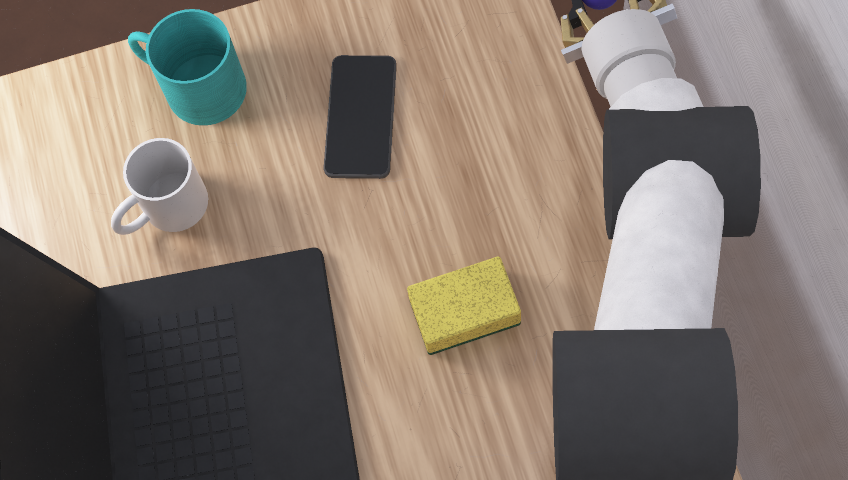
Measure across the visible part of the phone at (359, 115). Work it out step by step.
True size ≈ 6.9 cm
Opposite edges: (328, 114), (392, 118)
Size in pixels = √((392 − 328)² + (118 − 114)²) = 64 px
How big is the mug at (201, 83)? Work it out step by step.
True size ≈ 12.3 cm
Opposite edges: (167, 16), (220, 121)
Size in pixels = √((220 − 167)² + (121 − 16)²) = 118 px
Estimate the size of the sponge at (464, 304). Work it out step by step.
True size ≈ 9.9 cm
Opposite edges: (417, 321), (512, 289)
Size in pixels = √((512 − 417)² + (321 − 289)²) = 100 px
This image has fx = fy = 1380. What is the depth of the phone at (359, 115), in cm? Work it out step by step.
Distance = focal length × true size / size in pixels = 1380 × 6.9 / 64 = 148.8 cm
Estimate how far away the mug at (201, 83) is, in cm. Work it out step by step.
Distance = focal length × true size / size in pixels = 1380 × 12.3 / 118 = 143.8 cm
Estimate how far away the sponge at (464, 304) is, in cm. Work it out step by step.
Distance = focal length × true size / size in pixels = 1380 × 9.9 / 100 = 136.6 cm
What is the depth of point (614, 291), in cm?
101.8
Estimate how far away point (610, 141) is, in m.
1.13
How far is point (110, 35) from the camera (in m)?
2.58
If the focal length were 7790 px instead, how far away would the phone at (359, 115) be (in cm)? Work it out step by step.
Distance = focal length × true size / size in pixels = 7790 × 6.9 / 64 = 839.9 cm
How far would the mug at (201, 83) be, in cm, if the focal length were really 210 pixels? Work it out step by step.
Distance = focal length × true size / size in pixels = 210 × 12.3 / 118 = 21.9 cm
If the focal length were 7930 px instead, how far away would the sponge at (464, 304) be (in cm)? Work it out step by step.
Distance = focal length × true size / size in pixels = 7930 × 9.9 / 100 = 785.1 cm
